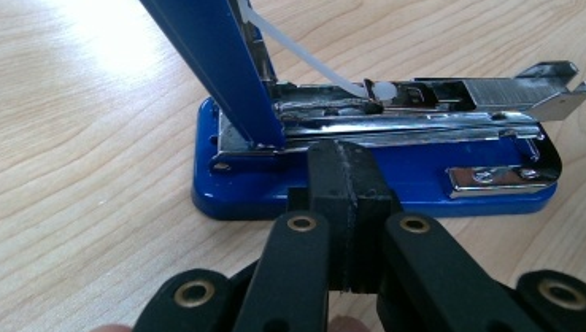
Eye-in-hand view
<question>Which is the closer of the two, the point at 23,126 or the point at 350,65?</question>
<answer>The point at 23,126 is nearer.</answer>
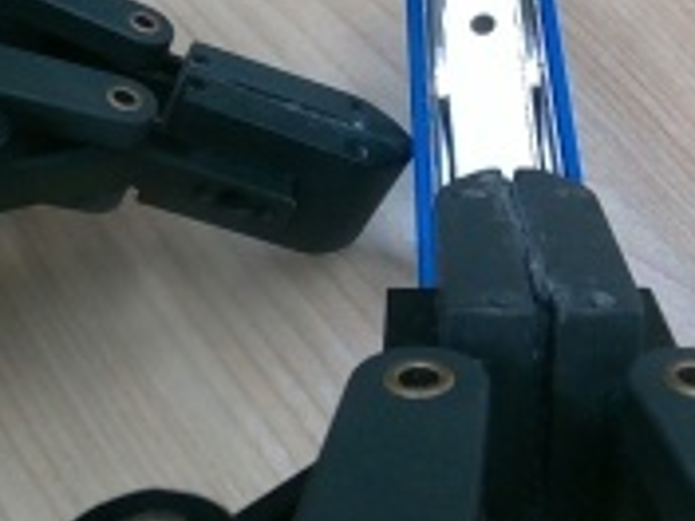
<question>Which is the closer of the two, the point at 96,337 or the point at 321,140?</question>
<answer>The point at 321,140 is nearer.</answer>
